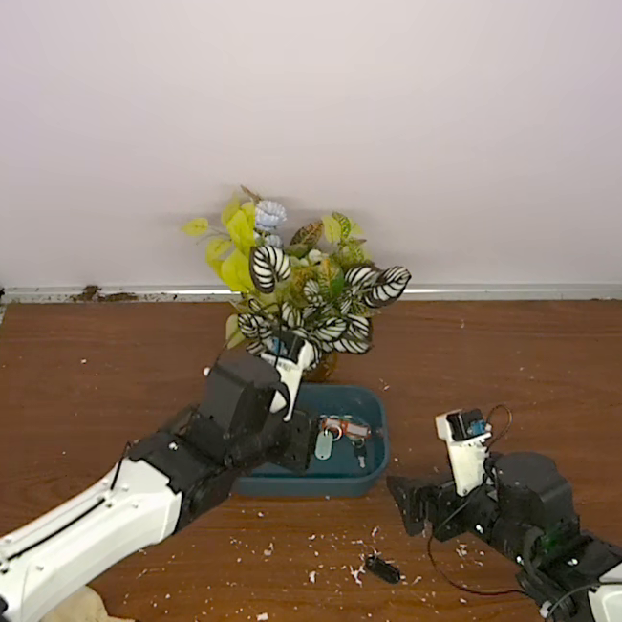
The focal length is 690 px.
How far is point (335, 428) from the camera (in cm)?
104.7
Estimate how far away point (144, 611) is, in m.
0.888
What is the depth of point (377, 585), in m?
0.903
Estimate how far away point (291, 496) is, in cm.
98.7
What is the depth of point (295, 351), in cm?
74.2
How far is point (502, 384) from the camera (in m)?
1.117
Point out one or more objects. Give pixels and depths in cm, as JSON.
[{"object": "black head key", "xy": [378, 567], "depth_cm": 90.9}]
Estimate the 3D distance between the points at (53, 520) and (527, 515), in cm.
43.6
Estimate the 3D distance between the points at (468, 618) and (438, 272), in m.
0.603
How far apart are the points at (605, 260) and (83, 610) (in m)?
1.018
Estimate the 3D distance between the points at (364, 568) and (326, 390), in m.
0.307
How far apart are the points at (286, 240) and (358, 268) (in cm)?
13.8
